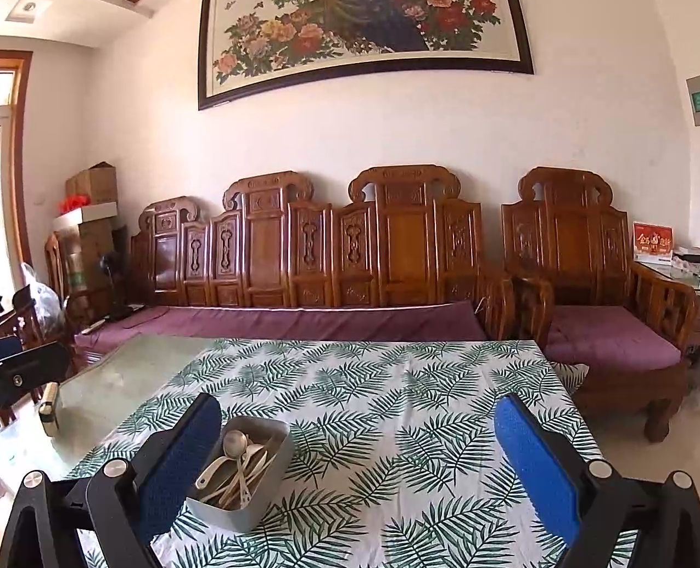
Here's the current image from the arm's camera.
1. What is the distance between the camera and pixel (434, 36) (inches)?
50.6 inches.
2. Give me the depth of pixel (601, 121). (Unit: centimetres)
119.7 centimetres.
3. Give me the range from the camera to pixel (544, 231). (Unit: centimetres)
135.1 centimetres.
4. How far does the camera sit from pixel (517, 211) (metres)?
1.385 metres.
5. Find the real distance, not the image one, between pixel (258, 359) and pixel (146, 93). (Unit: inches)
79.6 inches.
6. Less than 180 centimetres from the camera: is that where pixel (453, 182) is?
Yes.
